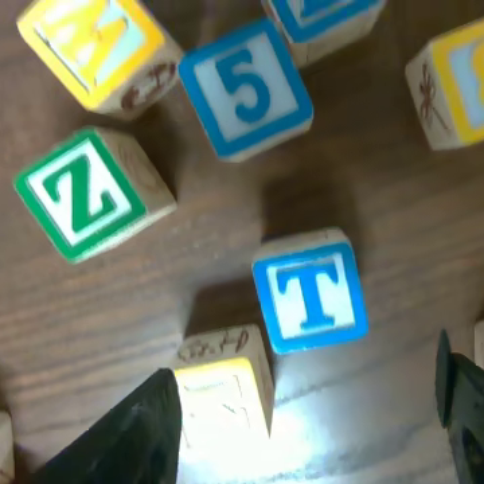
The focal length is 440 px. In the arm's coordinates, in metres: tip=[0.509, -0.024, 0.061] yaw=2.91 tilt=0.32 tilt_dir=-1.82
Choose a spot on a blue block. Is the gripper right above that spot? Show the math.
Blue block: pixel (308, 280)
Going straight down, the gripper lands at: (299, 343)
Offset right in the image ≈ 0.002 m
Offset up in the image ≈ 0.020 m
Image right, in the arm's axes = (cos(yaw), sin(yaw)) = (cos(2.91), sin(2.91)) = (-0.973, 0.230)
Image up, in the arm's axes = (-sin(yaw), cos(yaw)) = (-0.230, -0.973)
Move = offset right · image right + offset up · image up = 0.002 · (-0.973, 0.230) + 0.020 · (-0.230, -0.973) = (-0.007, -0.019) m
Goal = tip + move = (0.509, -0.024) + (-0.007, -0.019) = (0.502, -0.043) m
Distance to move = √((-0.007)² + (-0.019)²) = 0.02025 m
Lined up (within 0.02 m)? 0.02025 ≥ 0.02, so no
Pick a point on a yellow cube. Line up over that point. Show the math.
Yellow cube: pixel (102, 45)
Going straight down, the gripper lands at: (299, 343)
Offset right in the image ≈ -0.053 m
Offset up in the image ≈ 0.085 m
Image right, in the arm's axes = (cos(yaw), sin(yaw)) = (cos(2.91), sin(2.91)) = (-0.973, 0.230)
Image up, in the arm's axes = (-sin(yaw), cos(yaw)) = (-0.230, -0.973)
Move = offset right · image right + offset up · image up = -0.053 · (-0.973, 0.230) + 0.085 · (-0.230, -0.973) = (0.032, -0.095) m
Goal = tip + move = (0.509, -0.024) + (0.032, -0.095) = (0.541, -0.119) m
Distance to move = √(0.032² + (-0.095)²) = 0.100 m
Already lined up (within 0.02 m)? 0.100 ≥ 0.02, so no
